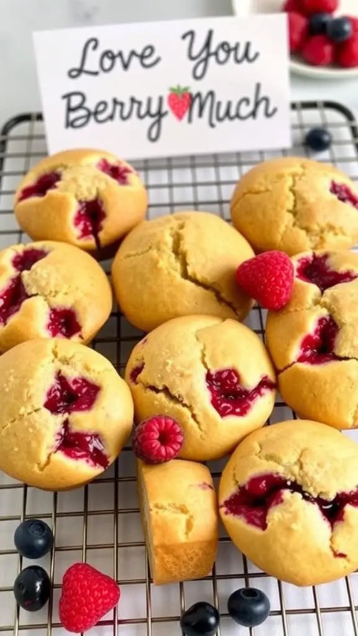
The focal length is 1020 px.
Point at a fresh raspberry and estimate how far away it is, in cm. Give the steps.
Pixel: (267, 279)
Edges: (249, 258), (288, 300)
Span in the image = sqrt((288 - 249)^2 + (300 - 258)^2) = 57 px
Physical span: about 2.4 cm
Distance from the camera = focal length * physical span / span in the image = 1020 * 2.4 / 57 = 42.9 cm
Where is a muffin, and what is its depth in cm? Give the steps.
Pixel: (203, 382)
Edges: (137, 345), (266, 418)
Span in the image = sqrt((266 - 137)^2 + (418 - 345)^2) = 148 px
Physical span: about 6.1 cm
Distance from the camera = focal length * physical span / span in the image = 1020 * 6.1 / 148 = 42.0 cm
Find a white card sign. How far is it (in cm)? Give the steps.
Pixel: (168, 86)
Edges: (41, 90), (288, 82)
Span in the image = sqrt((288 - 41)^2 + (90 - 82)^2) = 247 px
Physical span: about 13.1 cm
Distance from the camera = focal length * physical span / span in the image = 1020 * 13.1 / 247 = 54.1 cm
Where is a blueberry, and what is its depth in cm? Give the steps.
Pixel: (32, 588)
Edges: (29, 611), (35, 565)
Span in the image = sqrt((35 - 29)^2 + (611 - 565)^2) = 46 px
Physical span: about 1.8 cm
Distance from the camera = focal length * physical span / span in the image = 1020 * 1.8 / 46 = 39.9 cm
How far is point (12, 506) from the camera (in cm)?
43.9
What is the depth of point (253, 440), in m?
0.408
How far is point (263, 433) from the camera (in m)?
0.409
